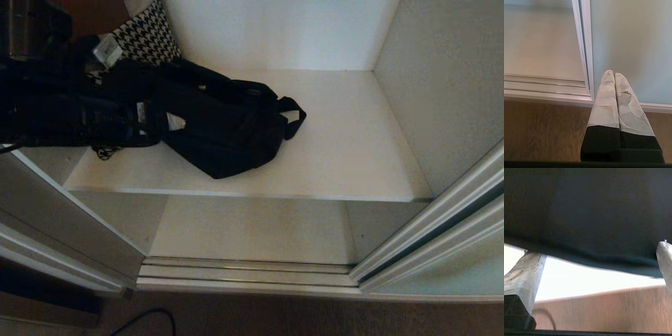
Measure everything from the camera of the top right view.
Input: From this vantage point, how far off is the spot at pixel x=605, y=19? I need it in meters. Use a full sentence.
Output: The distance from the camera to the spot at pixel x=605, y=19 is 0.274 m.
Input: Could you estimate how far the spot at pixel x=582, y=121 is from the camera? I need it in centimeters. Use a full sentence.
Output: The spot at pixel x=582, y=121 appears at a camera distance of 70.8 cm.
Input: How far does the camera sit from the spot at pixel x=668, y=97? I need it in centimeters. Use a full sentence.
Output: The distance between the lens and the spot at pixel x=668, y=97 is 57.0 cm.
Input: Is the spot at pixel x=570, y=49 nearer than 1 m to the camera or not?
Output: yes
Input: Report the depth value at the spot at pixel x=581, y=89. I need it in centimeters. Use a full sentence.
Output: Relative to the camera, the spot at pixel x=581, y=89 sits at a depth of 70.4 cm.
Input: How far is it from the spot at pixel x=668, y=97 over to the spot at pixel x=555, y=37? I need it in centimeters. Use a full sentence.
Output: The distance from the spot at pixel x=668, y=97 to the spot at pixel x=555, y=37 is 64.0 cm.
